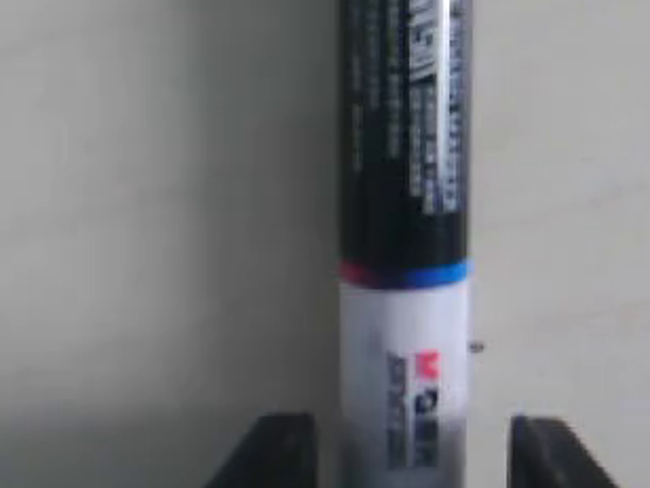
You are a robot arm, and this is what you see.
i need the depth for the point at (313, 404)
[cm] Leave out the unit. 13.6
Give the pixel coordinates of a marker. (406, 180)
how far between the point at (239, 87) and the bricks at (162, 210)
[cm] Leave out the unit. Can't see any bricks.
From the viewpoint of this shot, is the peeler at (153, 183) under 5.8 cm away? No peeler in view.
